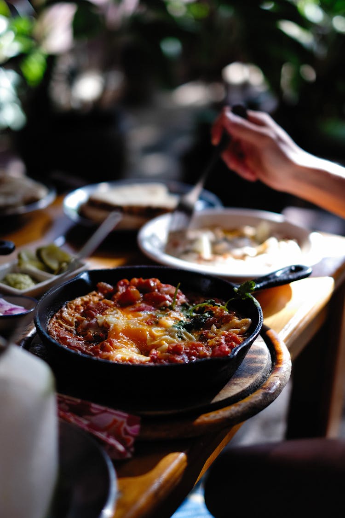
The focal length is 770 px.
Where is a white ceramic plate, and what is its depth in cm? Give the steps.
Pixel: (232, 221)
Opposite edges: (137, 240), (320, 244)
Apparent span = √((320 - 137)² + (244 - 240)²) = 183 px
Actual span ≈ 22.6 cm
Distance from the camera = focal length × actual span / apparent span = 770 × 22.6 / 183 = 95.1 cm
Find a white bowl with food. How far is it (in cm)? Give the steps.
Pixel: (231, 243)
Opposite edges: (137, 241), (319, 244)
Apparent span = √((319 - 137)² + (244 - 241)²) = 182 px
Actual span ≈ 22.4 cm
Distance from the camera = focal length × actual span / apparent span = 770 × 22.4 / 182 = 94.8 cm
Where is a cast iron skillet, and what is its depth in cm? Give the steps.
Pixel: (146, 375)
Opposite edges: (48, 358), (309, 273)
Apparent span = √((309 - 48)² + (358 - 273)²) = 274 px
Actual span ≈ 23.6 cm
Distance from the camera = focal length × actual span / apparent span = 770 × 23.6 / 274 = 66.3 cm
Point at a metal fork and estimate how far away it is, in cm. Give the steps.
Pixel: (194, 193)
Opposite edges: (167, 240), (243, 107)
Apparent span = √((243 - 167)² + (240 - 107)²) = 153 px
Actual span ≈ 20.1 cm
Distance from the camera = focal length × actual span / apparent span = 770 × 20.1 / 153 = 101.2 cm
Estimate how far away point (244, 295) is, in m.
0.729
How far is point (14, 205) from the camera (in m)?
1.034
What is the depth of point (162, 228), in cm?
97.4
